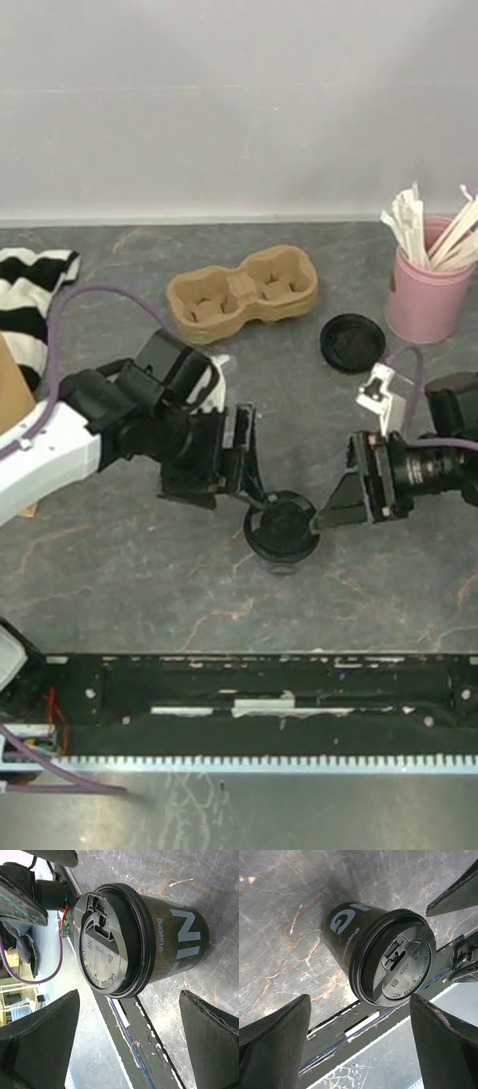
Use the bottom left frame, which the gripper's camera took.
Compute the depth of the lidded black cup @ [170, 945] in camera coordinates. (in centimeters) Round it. Approx. 16 cm
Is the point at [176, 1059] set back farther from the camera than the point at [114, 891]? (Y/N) Y
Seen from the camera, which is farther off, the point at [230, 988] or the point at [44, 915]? The point at [230, 988]
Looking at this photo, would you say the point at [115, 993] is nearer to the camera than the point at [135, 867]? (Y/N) Y
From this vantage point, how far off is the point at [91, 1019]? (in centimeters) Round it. Approx. 46 cm
